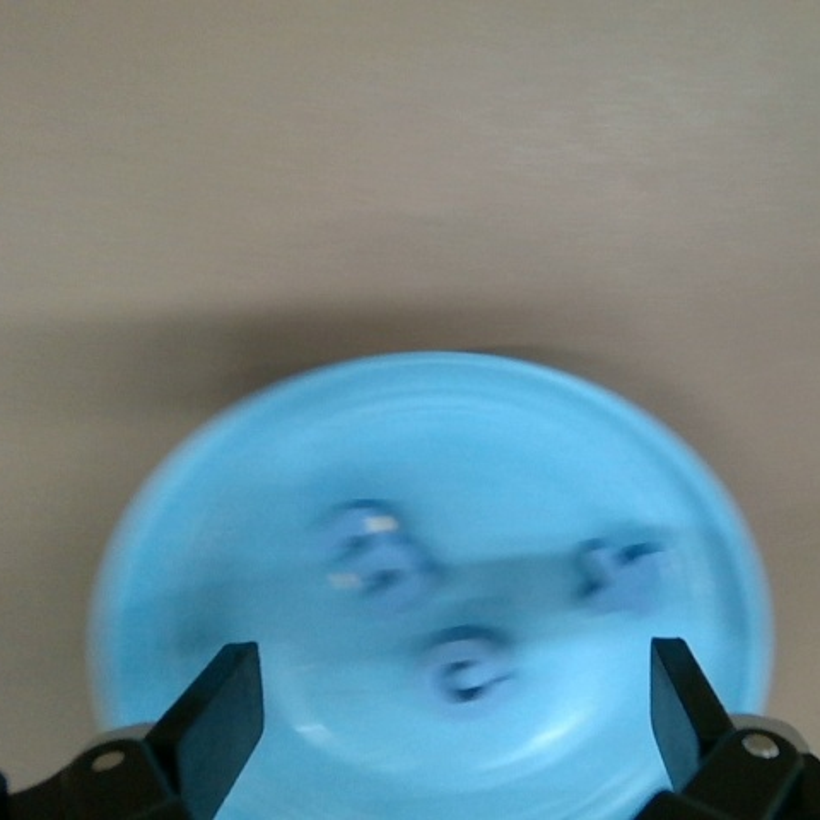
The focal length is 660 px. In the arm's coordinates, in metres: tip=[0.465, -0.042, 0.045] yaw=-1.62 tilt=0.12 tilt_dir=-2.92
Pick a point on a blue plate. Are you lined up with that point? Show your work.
Blue plate: at (451, 542)
Going straight down, the gripper lands at: (459, 565)
Gap right in the image ≈ -0.002 m
Gap up in the image ≈ 0.008 m
Image right, in the arm's axes = (cos(yaw), sin(yaw)) = (cos(-1.62), sin(-1.62)) = (-0.049, -0.999)
Image up, in the arm's axes = (-sin(yaw), cos(yaw)) = (0.999, -0.049)
Move = gap right × image right + gap up × image up = -0.002 × (-0.049, -0.999) + 0.008 × (0.999, -0.049) = (0.008, 0.002) m
New position = tip + move = (0.465, -0.042) + (0.008, 0.002) = (0.473, -0.040) m
Distance to move = √(0.008² + 0.002²) = 0.008 m
Lined up (within 0.02 m)? 0.008 < 0.02, so yes
